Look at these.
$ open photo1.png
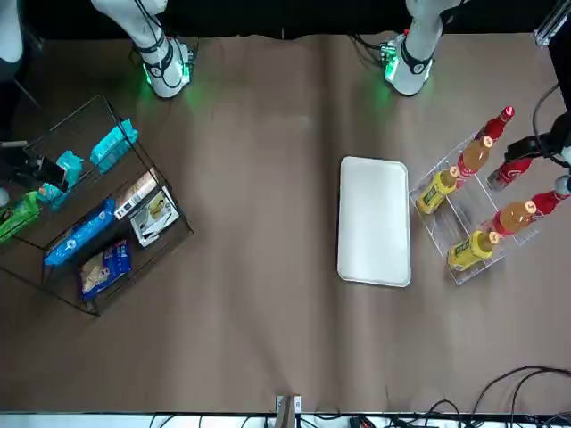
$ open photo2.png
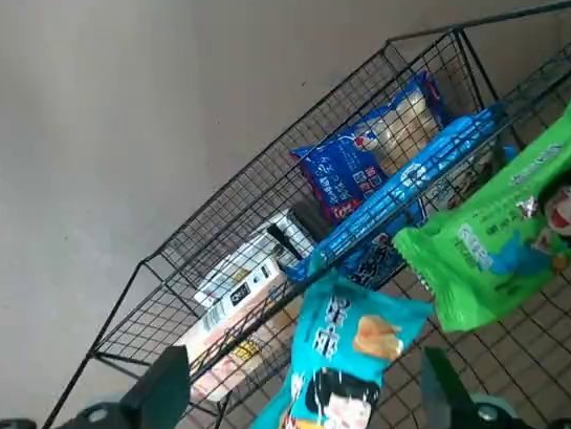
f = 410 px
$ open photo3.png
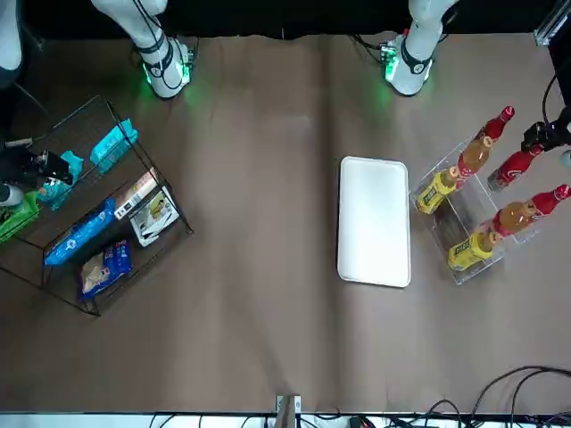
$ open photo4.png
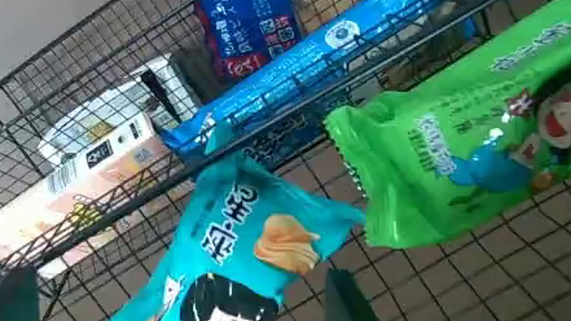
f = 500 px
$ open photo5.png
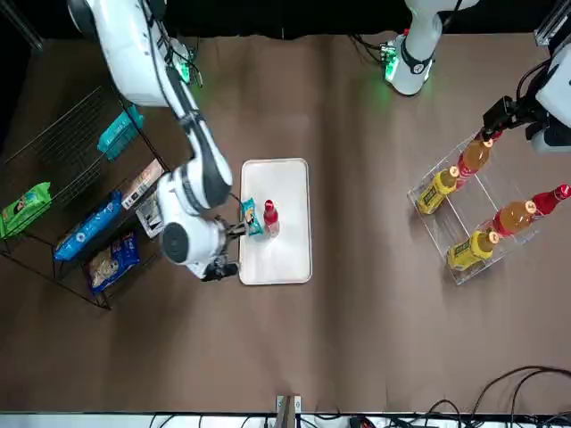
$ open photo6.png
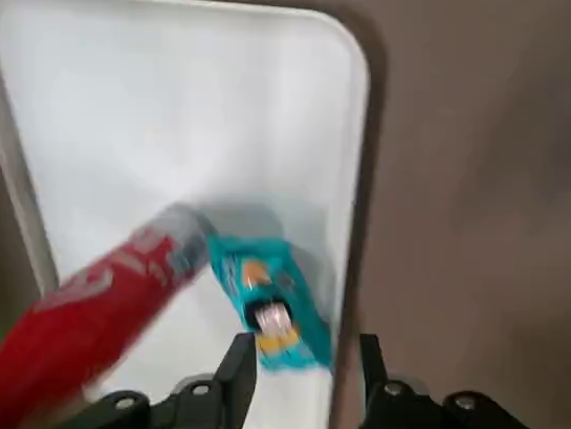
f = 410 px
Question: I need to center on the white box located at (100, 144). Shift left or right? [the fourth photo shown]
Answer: Left

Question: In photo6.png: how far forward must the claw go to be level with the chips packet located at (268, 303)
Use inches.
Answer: 3.5 in

